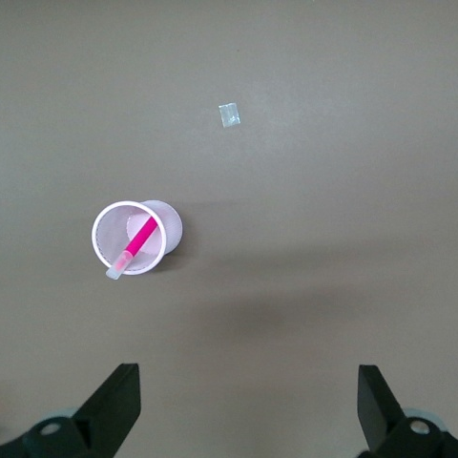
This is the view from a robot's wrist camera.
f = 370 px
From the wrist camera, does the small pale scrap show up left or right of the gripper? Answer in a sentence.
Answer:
Measured against the claw, the small pale scrap lies left.
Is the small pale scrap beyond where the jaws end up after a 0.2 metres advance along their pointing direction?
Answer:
yep
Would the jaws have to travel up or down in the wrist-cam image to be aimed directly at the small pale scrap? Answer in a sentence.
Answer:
To aim directly at the small pale scrap, the end effector must shift, in its own camera frame, up.
